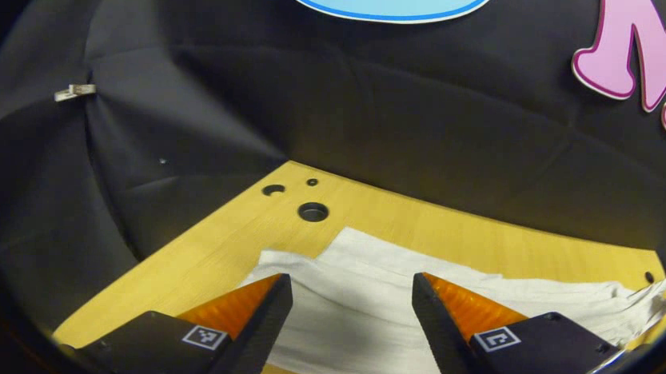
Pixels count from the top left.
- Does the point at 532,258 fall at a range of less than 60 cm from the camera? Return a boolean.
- True
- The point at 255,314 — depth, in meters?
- Approximately 0.102 m.
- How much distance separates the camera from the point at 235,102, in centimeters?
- I'd estimate 44.4 cm.
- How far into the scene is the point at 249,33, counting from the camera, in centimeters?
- It's about 31.3 cm away.
